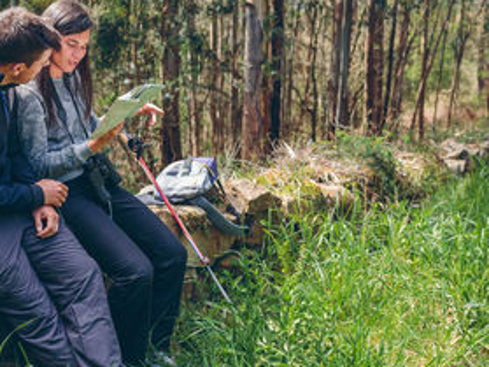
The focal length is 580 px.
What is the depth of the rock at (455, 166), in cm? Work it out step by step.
Edges: (444, 164), (469, 165)
Physical size ≈ 24.7 cm
Apparent size = √((469 − 444)² + (165 − 164)²) = 25 px
Distance = focal length × physical size / apparent size = 580 × 24.7 / 25 = 573.0 cm
